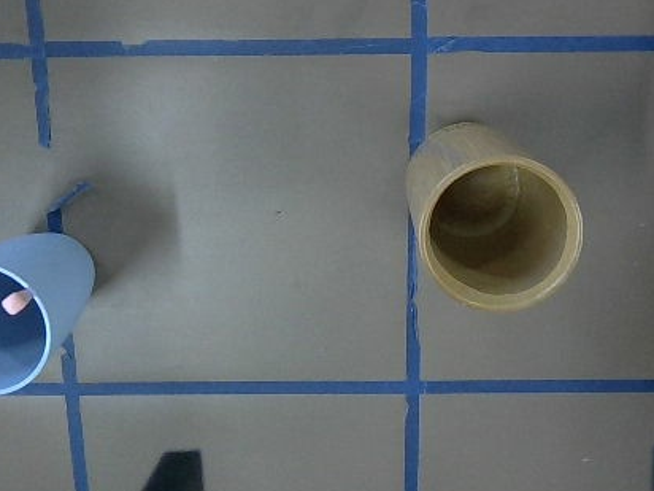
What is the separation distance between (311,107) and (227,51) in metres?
0.063

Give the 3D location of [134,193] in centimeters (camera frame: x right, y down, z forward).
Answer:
(-12.8, -3.5, 49.7)

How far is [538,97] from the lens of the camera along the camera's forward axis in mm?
463

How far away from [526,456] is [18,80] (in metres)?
0.434

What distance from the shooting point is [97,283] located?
0.518 m

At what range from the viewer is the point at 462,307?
50.8cm

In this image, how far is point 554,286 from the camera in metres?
0.366

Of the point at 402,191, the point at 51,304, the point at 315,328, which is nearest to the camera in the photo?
the point at 51,304

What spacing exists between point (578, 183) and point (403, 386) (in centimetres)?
18.6

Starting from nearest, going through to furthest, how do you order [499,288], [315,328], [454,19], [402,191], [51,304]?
[499,288] < [51,304] < [454,19] < [402,191] < [315,328]

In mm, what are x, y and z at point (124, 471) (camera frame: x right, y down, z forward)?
(-147, 164, 560)

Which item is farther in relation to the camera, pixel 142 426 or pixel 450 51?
pixel 142 426

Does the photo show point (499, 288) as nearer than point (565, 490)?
Yes

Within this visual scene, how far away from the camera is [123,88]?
477 millimetres

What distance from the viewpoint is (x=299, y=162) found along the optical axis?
48.5cm

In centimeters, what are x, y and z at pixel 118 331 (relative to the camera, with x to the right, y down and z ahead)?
(-14.5, 5.9, 52.8)

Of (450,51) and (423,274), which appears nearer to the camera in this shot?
(450,51)

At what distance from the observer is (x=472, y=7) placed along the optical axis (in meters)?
0.449

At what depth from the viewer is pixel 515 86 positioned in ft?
1.515

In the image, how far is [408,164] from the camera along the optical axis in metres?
0.474

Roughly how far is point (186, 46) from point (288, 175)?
104 millimetres

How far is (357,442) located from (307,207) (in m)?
0.178

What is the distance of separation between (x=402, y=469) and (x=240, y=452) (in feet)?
0.388
